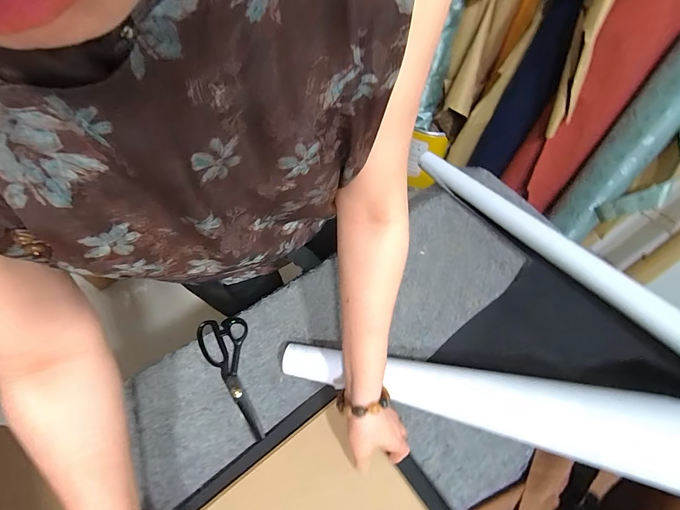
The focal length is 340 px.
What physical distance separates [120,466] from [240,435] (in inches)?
7.60

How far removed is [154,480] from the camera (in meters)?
0.483

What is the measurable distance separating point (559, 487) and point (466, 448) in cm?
13.1

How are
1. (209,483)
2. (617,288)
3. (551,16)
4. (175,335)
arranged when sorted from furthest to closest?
(175,335), (551,16), (617,288), (209,483)

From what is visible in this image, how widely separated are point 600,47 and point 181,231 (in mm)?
1225

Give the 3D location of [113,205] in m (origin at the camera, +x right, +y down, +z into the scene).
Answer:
(-0.152, -0.033, 0.226)

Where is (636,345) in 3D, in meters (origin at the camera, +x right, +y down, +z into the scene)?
(0.483, 0.147, 0.548)

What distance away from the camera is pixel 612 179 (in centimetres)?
105.7

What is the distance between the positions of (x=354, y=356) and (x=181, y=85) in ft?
1.100

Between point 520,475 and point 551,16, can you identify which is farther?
point 551,16

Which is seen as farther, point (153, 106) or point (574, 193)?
point (574, 193)

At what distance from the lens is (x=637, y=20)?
0.832 metres

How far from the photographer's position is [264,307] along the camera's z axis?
24.34 inches

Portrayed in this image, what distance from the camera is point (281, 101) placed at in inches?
8.38

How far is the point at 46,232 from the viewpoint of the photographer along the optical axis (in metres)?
0.206

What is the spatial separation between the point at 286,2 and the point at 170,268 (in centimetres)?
22.7

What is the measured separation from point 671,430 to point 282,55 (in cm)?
58.8

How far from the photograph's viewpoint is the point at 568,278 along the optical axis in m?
0.633

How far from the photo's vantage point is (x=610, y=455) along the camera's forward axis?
0.420 meters

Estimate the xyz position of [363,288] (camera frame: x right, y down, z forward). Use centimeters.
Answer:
(2.7, 3.9, 39.3)

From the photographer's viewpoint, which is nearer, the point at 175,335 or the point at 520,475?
the point at 520,475

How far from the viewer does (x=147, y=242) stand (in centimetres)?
26.1

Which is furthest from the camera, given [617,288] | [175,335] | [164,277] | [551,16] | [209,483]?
[175,335]
